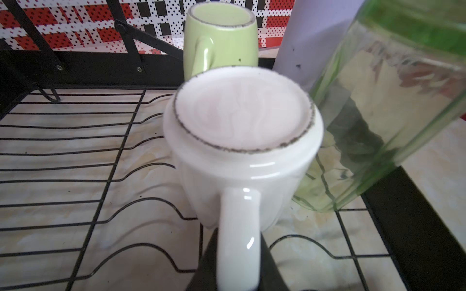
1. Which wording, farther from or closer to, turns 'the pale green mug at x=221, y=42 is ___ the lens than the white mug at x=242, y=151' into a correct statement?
farther from
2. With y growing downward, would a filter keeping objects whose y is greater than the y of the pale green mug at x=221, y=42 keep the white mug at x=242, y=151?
yes
